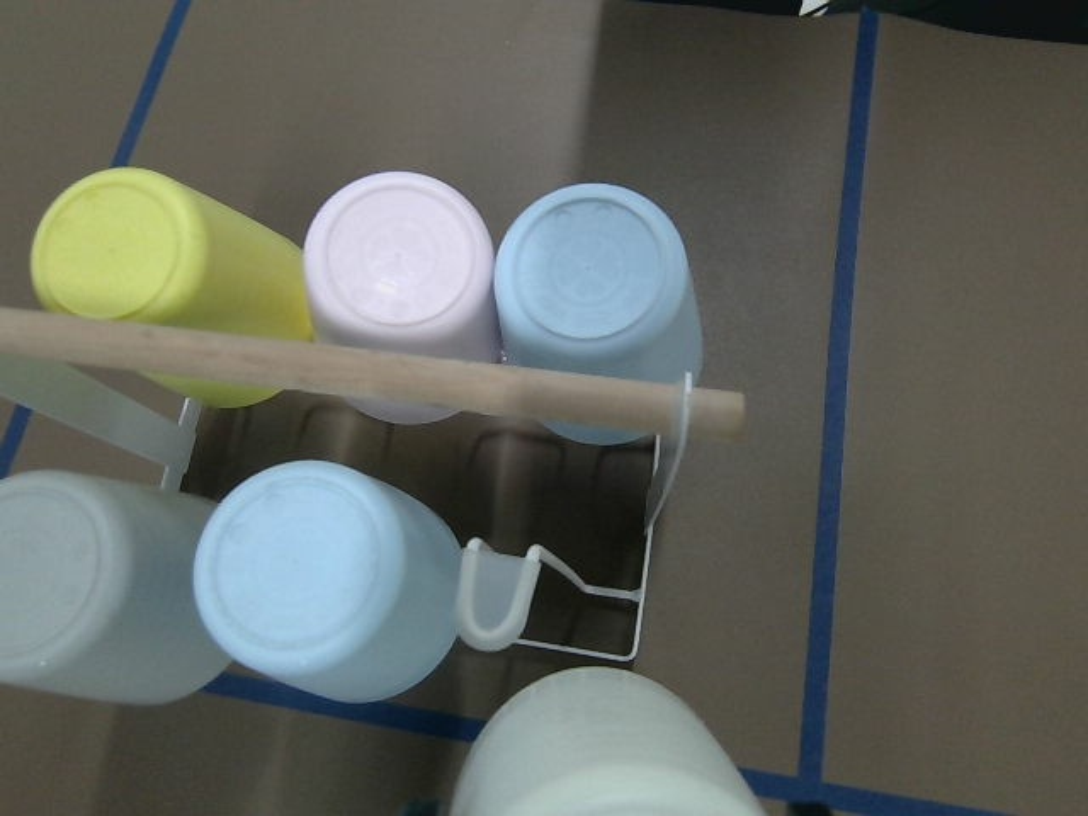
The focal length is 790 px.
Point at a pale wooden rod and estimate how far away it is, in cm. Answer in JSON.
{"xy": [182, 352], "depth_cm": 21.3}
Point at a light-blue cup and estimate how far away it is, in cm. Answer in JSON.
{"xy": [595, 296], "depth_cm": 22.8}
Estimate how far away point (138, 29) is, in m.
0.470
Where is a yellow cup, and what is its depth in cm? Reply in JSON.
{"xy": [133, 247], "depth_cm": 24.3}
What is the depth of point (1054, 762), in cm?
32.8
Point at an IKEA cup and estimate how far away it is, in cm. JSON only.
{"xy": [327, 570], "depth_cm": 21.1}
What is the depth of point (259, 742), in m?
0.346
